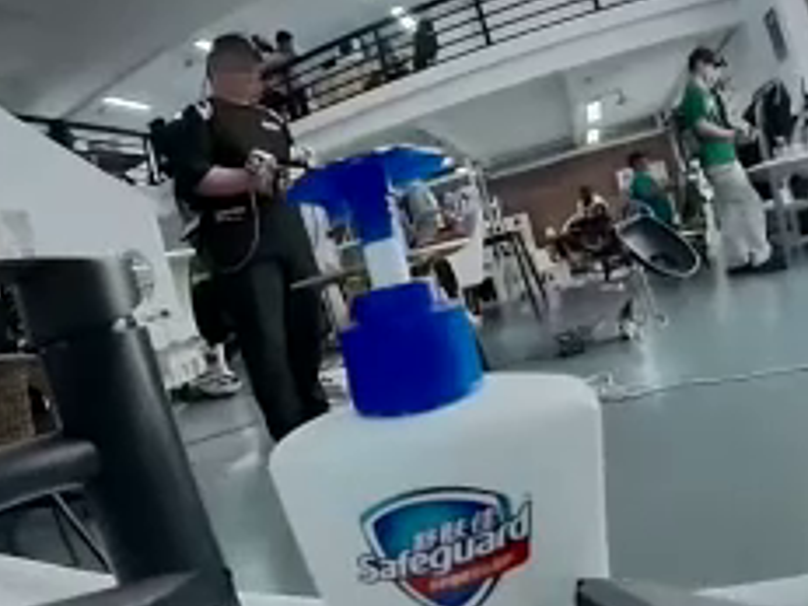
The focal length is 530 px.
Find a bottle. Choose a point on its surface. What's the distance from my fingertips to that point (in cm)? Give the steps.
Where the fingertips would meet: at (368, 571), depth ≈ 10.7 cm
Bottle: at (449, 513), depth ≈ 10.0 cm
Ahead = object depth − fingertip depth = 10.0 − 10.7 = -0.7 cm
Right of the fingertips ≈ 1.7 cm
Down from the fingertips ≈ -1.6 cm
Distance = √(ahead² + right² + down²) = √((-0.7)² + 1.7² + (-1.6)²) = 2.4 cm
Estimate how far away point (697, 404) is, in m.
1.50
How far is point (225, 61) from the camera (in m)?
1.90
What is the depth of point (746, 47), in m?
4.31
